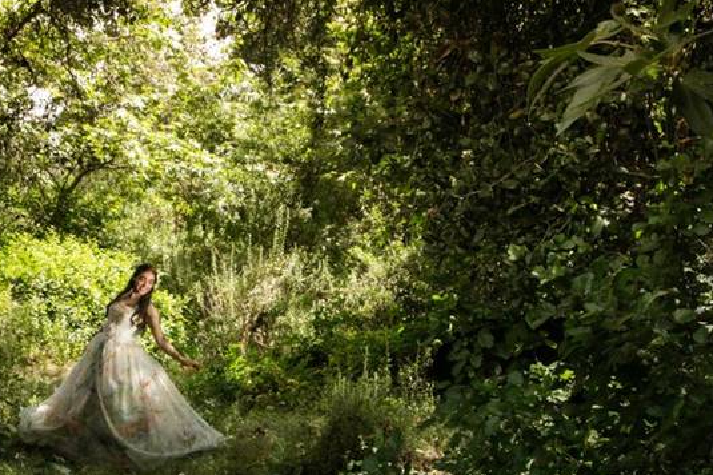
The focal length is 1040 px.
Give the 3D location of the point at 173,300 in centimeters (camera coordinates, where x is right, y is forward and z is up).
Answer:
(-244, 1381, -85)

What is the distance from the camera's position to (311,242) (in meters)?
15.3

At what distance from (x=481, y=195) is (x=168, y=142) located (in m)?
11.5

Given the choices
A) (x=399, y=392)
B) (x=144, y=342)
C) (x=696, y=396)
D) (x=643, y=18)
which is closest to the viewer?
(x=696, y=396)

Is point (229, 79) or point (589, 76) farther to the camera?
point (229, 79)

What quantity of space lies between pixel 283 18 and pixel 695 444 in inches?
155

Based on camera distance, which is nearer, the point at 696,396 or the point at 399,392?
the point at 696,396

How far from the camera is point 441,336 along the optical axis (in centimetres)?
430

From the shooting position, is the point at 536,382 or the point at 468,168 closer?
the point at 536,382

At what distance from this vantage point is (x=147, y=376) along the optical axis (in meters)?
8.50

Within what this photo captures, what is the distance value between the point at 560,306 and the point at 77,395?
6.34m

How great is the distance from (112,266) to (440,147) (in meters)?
11.7

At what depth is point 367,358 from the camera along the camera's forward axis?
9.62 meters

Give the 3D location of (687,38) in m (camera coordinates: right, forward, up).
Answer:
(0.55, 1.79, 0.33)

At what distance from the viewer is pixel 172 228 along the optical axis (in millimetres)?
16785

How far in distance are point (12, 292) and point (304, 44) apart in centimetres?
889

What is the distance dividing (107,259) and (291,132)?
3526 mm

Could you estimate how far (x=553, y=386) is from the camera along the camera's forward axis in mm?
3279

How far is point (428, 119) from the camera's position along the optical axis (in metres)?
4.24

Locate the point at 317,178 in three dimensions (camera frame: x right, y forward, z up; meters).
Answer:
(-0.56, 15.08, 0.86)

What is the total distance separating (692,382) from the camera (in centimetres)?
268

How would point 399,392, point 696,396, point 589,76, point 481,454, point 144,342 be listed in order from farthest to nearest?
1. point 144,342
2. point 399,392
3. point 481,454
4. point 696,396
5. point 589,76

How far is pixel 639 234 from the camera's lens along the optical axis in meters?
2.94
